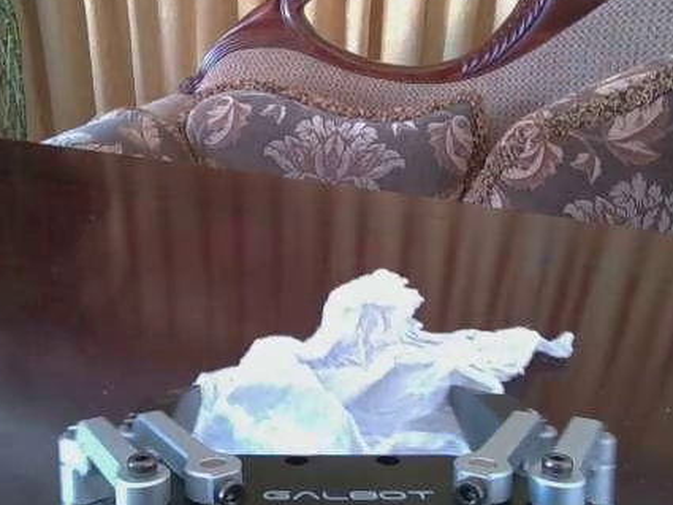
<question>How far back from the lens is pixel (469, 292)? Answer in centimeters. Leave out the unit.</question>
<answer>31.9</answer>
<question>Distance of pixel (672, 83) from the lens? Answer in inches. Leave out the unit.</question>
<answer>45.9</answer>
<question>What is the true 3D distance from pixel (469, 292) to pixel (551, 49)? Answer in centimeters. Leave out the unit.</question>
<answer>127.1</answer>
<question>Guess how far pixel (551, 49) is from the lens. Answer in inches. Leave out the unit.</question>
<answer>56.0</answer>
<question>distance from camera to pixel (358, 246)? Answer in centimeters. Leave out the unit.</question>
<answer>36.3</answer>
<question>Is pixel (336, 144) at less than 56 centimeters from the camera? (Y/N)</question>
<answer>N</answer>
